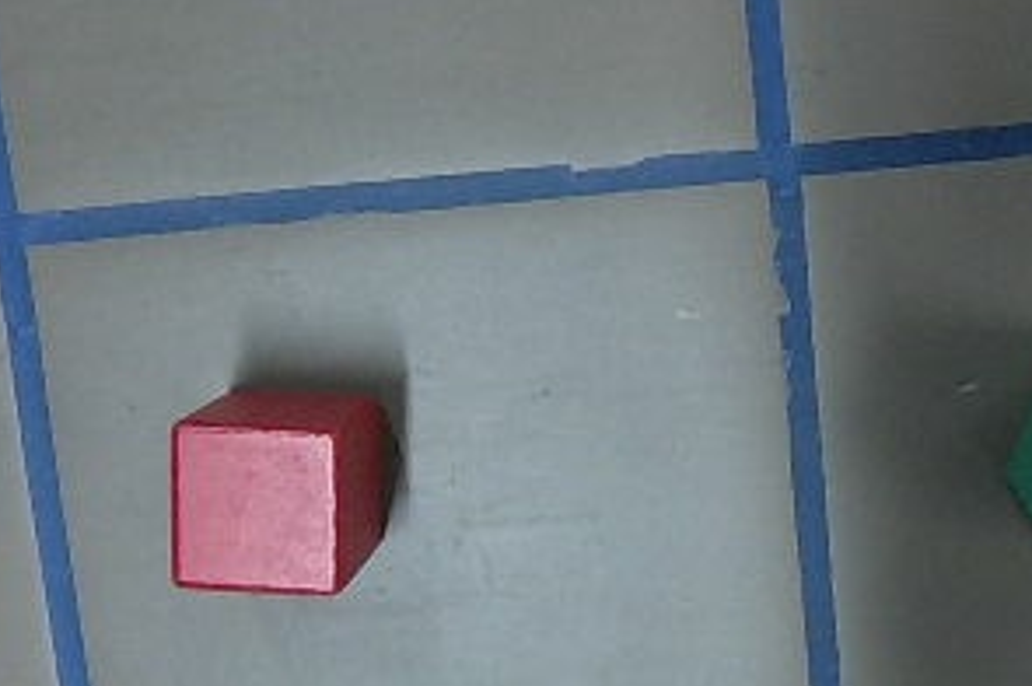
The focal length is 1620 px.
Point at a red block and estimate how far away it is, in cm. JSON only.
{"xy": [278, 470], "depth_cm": 45.5}
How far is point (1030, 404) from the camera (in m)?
0.494
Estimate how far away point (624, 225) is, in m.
0.491
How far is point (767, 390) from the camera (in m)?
0.497
